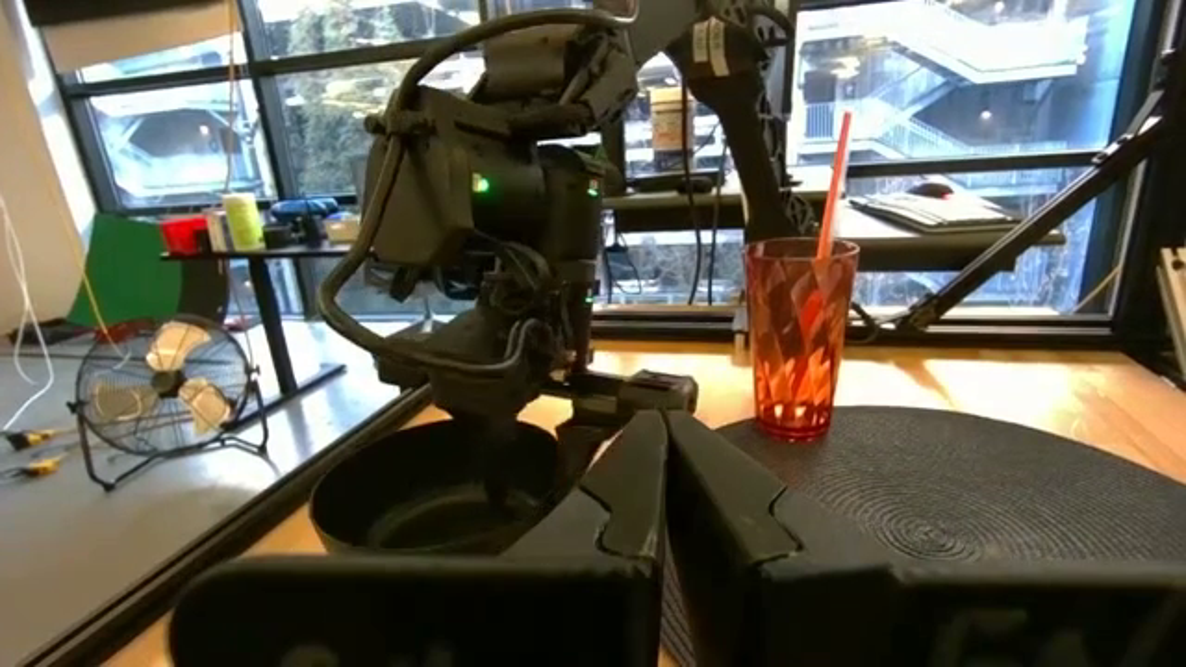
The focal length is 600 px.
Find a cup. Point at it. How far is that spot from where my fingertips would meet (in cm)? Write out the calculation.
Where the fingertips would meet: pixel (654, 444), depth ≈ 11.0 cm
Cup: pixel (797, 284), depth ≈ 46.8 cm
Ahead = object depth - fingertip depth = 46.8 - 11.0 = 35.8 cm
Right of the fingertips ≈ 14.5 cm
Down from the fingertips ≈ -6.2 cm
Straight-line distance = sqrt(ahead^2 + right^2 + down^2) = sqrt(35.8^2 + 14.5^2 + (-6.2)^2) = 39.1 cm
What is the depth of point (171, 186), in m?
3.912
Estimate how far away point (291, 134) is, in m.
3.656
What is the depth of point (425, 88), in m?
0.282
